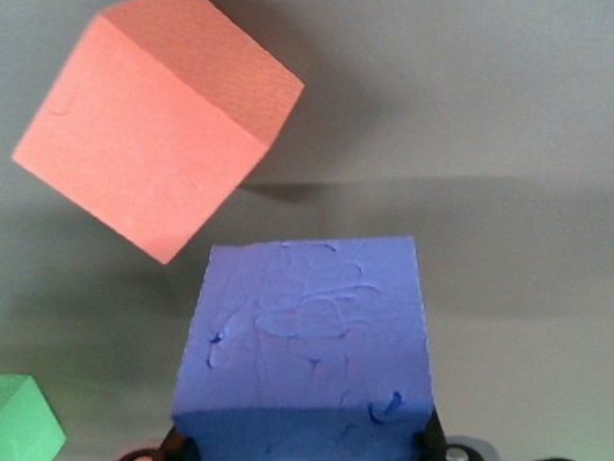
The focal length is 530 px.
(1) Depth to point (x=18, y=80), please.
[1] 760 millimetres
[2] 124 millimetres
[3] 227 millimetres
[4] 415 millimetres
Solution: [3]
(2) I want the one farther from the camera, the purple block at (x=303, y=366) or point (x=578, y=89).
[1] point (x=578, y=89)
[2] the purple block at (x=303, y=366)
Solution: [1]
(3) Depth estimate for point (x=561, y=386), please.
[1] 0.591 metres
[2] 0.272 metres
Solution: [2]
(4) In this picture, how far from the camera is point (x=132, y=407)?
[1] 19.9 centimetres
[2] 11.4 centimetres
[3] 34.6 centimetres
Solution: [3]
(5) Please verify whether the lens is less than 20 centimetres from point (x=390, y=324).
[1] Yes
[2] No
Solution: [1]
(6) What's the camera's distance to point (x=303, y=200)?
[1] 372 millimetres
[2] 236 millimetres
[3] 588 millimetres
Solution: [2]
